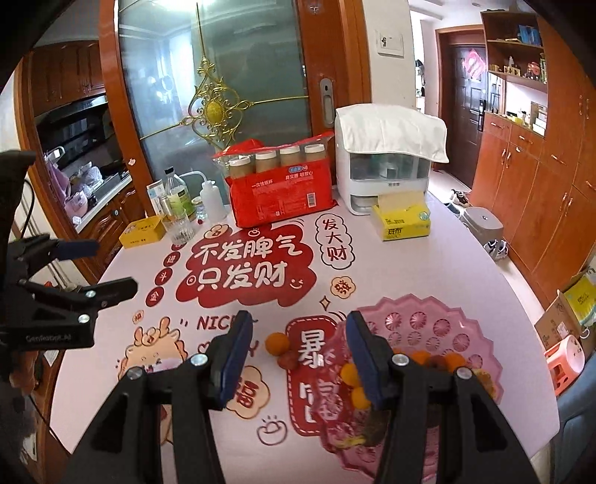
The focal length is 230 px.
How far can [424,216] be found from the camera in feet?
1.593

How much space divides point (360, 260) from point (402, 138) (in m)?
0.308

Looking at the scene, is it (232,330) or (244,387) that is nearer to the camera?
(232,330)

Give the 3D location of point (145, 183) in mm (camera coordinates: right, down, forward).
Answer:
(-565, -269, 670)

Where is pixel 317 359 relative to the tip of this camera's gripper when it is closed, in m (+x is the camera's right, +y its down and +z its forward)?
(0.028, 0.125, 0.204)

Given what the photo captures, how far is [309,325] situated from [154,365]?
30.8 centimetres

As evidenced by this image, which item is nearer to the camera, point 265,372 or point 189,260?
point 265,372

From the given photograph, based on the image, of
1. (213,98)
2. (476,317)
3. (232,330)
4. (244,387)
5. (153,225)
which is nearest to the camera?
(232,330)

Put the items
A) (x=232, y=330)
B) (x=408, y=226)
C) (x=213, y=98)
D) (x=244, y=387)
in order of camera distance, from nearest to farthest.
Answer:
(x=232, y=330) < (x=244, y=387) < (x=408, y=226) < (x=213, y=98)

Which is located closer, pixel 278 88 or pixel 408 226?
pixel 408 226

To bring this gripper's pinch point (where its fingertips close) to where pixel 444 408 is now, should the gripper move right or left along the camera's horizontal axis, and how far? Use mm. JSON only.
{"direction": "right", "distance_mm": 52}

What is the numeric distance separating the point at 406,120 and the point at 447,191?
2.260 m

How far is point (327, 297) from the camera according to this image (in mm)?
422

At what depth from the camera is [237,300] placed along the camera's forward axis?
43.8 centimetres

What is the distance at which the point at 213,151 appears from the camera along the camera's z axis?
0.660 metres

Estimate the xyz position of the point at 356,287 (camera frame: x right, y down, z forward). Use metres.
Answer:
(0.112, 0.061, 0.430)

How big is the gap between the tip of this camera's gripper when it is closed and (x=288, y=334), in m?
0.261

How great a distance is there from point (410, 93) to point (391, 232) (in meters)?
0.473

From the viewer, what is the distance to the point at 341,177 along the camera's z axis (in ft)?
1.933

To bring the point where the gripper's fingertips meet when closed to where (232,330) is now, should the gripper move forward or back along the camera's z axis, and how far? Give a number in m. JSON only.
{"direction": "back", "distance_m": 0.033}

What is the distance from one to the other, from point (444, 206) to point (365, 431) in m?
0.674

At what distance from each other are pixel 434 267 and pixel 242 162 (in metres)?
0.512

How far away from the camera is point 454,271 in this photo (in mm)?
421

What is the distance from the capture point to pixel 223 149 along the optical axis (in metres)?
0.651

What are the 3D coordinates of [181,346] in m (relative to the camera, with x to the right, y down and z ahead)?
(-0.219, 0.169, 0.364)

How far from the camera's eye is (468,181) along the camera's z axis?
2158mm

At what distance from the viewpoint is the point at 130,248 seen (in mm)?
637
